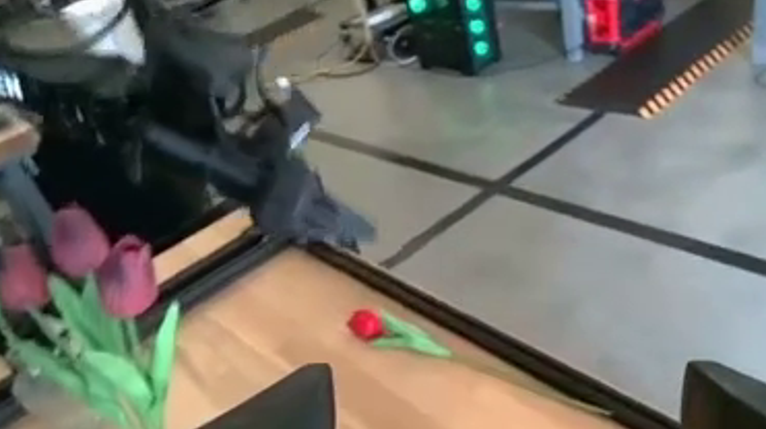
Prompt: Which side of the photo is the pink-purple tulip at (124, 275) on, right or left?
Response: left

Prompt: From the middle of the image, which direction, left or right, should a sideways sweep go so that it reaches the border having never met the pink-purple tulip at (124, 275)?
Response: right

